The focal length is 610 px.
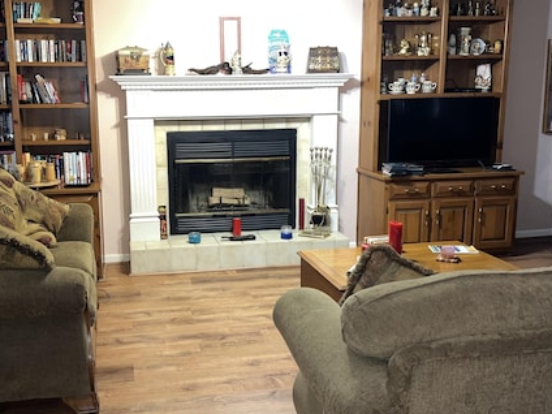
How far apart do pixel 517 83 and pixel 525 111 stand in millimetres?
265

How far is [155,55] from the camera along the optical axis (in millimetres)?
4950

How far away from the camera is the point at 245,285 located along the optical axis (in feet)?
14.9

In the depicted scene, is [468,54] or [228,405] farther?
[468,54]

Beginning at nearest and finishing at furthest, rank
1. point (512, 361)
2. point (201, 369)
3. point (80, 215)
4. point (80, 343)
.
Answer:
point (512, 361)
point (80, 343)
point (201, 369)
point (80, 215)

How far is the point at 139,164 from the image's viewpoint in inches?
194

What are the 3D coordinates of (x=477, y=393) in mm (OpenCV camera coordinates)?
(512, 479, 1617)

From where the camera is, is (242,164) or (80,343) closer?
(80,343)

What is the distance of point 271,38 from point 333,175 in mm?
1292

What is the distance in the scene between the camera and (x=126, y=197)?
16.8ft

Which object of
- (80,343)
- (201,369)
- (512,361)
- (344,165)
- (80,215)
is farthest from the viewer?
(344,165)

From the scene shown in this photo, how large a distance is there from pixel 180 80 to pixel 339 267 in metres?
2.20

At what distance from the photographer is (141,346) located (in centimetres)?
343

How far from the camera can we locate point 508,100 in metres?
5.75

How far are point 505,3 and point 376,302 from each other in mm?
4515

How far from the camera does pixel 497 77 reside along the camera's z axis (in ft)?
17.9

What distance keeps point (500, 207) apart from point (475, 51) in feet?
4.46

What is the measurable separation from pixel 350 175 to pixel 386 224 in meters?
0.67

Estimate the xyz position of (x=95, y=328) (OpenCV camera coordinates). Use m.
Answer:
(-1.09, 0.73, 3.59)

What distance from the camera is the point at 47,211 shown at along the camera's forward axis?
11.8ft

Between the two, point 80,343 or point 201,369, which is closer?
point 80,343

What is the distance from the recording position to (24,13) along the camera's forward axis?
4.51 m

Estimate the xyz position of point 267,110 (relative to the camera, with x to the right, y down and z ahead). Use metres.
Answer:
(-0.07, -0.81, 5.11)
